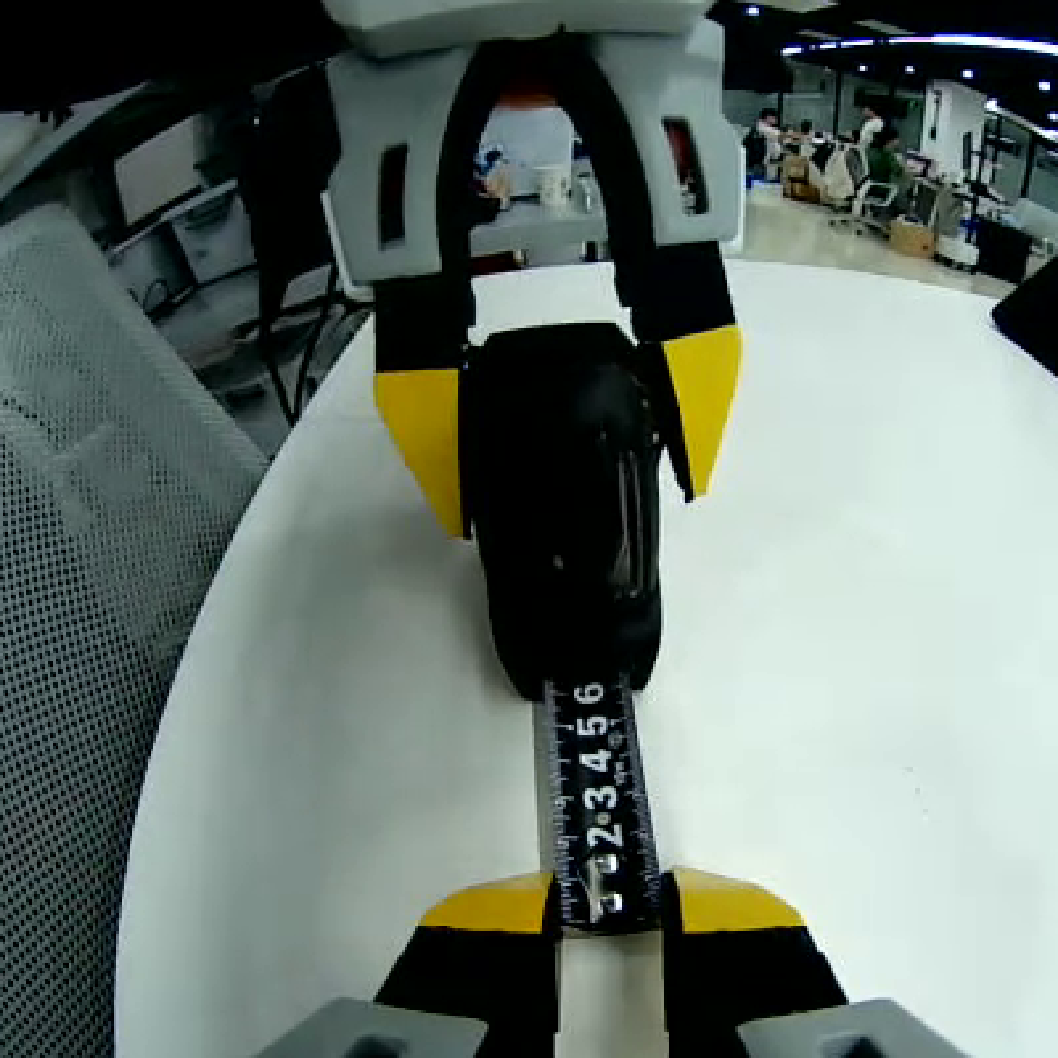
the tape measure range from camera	11.8 cm
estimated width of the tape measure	2.3 cm
